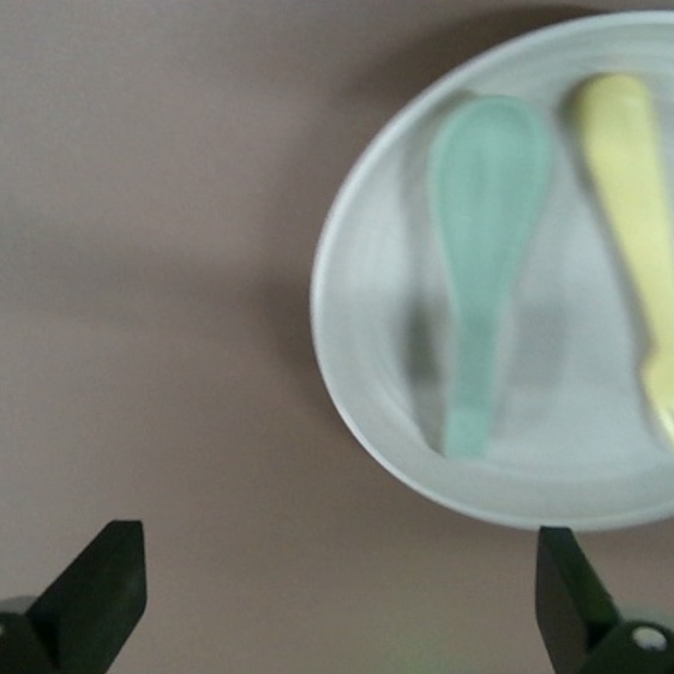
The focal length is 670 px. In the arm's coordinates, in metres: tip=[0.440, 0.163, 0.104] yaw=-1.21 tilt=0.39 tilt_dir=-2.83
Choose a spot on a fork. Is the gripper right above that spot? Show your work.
Fork: at (613, 103)
Spot straight below the gripper: (360, 353)
Offset right in the picture ~ 0.085 m
Offset up in the picture ~ 0.091 m
Picture right, in the arm's axes = (cos(yaw), sin(yaw)) = (cos(-1.21), sin(-1.21)) = (0.353, -0.936)
Picture up, in the arm's axes = (-sin(yaw), cos(yaw)) = (0.936, 0.353)
Move = offset right * picture right + offset up * picture up = 0.085 * (0.353, -0.936) + 0.091 * (0.936, 0.353) = (0.115, -0.047) m
Target = tip + move = (0.440, 0.163) + (0.115, -0.047) = (0.555, 0.116) m
Distance to move = sqrt(0.115**2 + (-0.047)**2) = 0.124 m
Lined up (within 0.02 m)? 0.124 >= 0.02, so no
